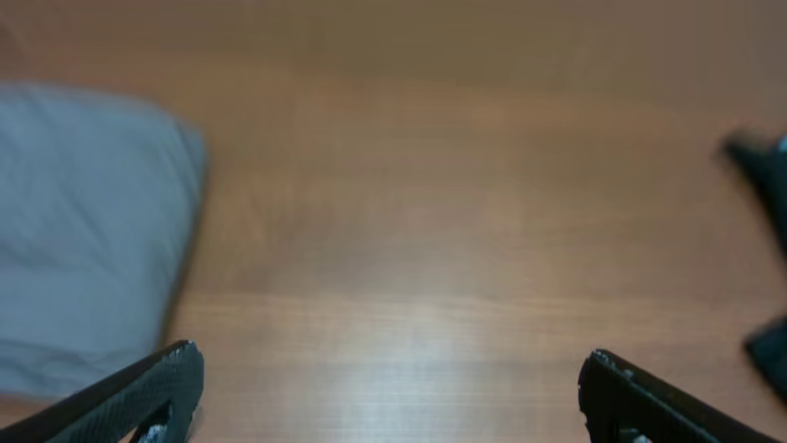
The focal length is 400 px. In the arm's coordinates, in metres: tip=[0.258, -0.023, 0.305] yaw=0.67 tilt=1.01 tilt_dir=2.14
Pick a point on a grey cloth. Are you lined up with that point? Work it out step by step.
Grey cloth: pixel (102, 158)
Where the gripper would land if it went straight down: (334, 437)
Error right in the image ≈ -0.237 m
Error up in the image ≈ 0.217 m
Image right, in the arm's axes = (cos(yaw), sin(yaw)) = (cos(0.67), sin(0.67)) = (0.784, 0.621)
Image up, in the arm's axes = (-sin(yaw), cos(yaw)) = (-0.621, 0.784)
Move = error right × image right + error up × image up = -0.237 × (0.784, 0.621) + 0.217 × (-0.621, 0.784) = (-0.321, 0.023) m
Goal = tip + move = (0.258, -0.023) + (-0.321, 0.023) = (-0.063, 0.000) m
Length of the move = √((-0.321)² + 0.023²) = 0.322 m
Lined up (within 0.02 m)? 0.322 ≥ 0.02, so no
